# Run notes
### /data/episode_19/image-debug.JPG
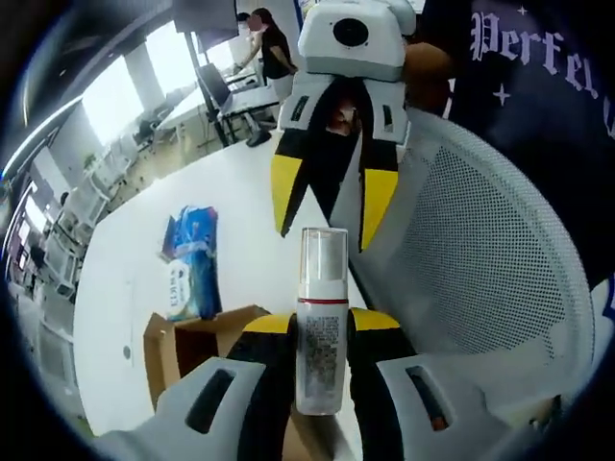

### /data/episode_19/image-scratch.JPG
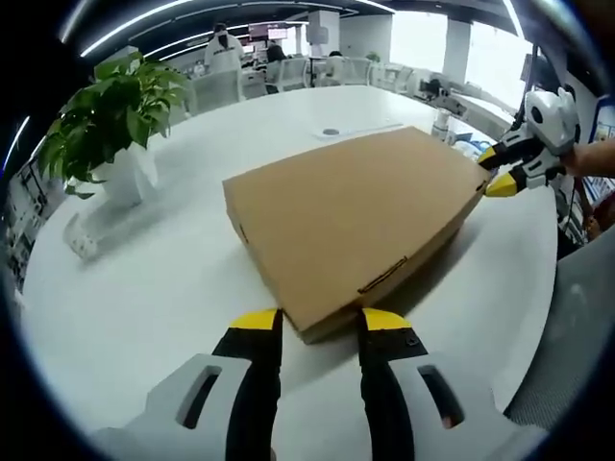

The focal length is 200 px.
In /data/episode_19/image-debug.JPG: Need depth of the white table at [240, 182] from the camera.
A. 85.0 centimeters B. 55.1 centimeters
B
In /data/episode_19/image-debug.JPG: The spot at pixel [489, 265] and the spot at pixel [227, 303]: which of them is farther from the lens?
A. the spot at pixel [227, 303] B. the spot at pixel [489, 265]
A
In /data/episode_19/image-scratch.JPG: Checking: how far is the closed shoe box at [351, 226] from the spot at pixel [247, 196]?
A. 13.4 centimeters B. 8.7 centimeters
B
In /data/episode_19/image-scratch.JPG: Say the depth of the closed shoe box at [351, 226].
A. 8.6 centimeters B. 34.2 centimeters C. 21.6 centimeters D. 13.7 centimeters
D
